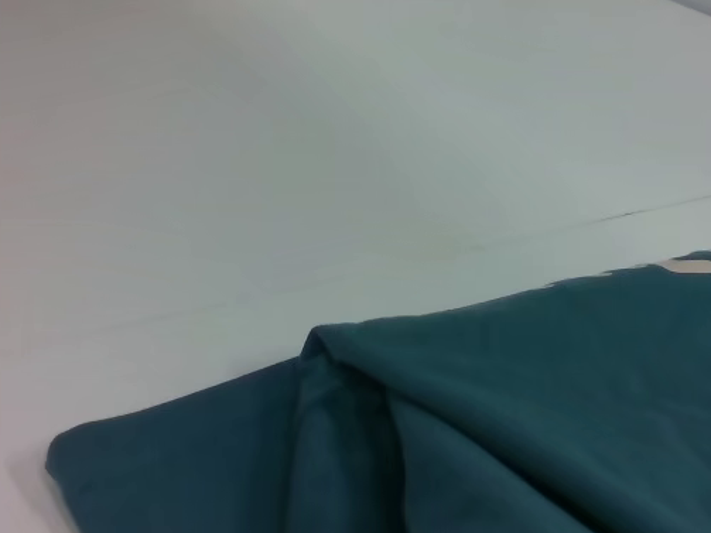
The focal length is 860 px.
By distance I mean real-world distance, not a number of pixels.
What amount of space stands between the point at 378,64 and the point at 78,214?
13.05 inches

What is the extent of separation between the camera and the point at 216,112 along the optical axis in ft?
1.85

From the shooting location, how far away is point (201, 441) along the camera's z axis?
0.982 ft

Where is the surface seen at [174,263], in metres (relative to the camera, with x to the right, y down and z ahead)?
(-0.085, -0.001, 0.405)

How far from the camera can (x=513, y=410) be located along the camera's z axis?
0.971ft

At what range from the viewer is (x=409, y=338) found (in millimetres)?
317

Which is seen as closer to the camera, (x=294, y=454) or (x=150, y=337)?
(x=294, y=454)

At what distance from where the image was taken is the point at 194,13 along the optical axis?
2.408 ft

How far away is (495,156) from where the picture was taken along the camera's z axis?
1.859ft

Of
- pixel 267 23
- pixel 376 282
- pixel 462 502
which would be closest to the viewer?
pixel 462 502

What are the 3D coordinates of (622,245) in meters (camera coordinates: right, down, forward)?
(0.149, -0.012, 0.483)

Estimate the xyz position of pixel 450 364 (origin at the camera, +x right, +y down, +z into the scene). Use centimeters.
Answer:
(3.4, 3.5, 31.0)

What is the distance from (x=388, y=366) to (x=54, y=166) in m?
0.26

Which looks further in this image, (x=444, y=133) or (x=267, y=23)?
(x=267, y=23)

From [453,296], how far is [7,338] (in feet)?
0.65

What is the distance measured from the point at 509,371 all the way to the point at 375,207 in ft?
0.60

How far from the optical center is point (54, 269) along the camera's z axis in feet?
1.27

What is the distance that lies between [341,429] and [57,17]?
507 millimetres

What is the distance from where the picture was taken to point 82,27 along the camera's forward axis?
0.67 m

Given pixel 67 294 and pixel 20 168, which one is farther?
pixel 20 168

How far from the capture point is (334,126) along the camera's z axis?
57.2cm

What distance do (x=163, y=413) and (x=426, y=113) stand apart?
36.7cm

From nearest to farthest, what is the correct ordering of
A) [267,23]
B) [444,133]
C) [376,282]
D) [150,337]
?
[150,337] < [376,282] < [444,133] < [267,23]
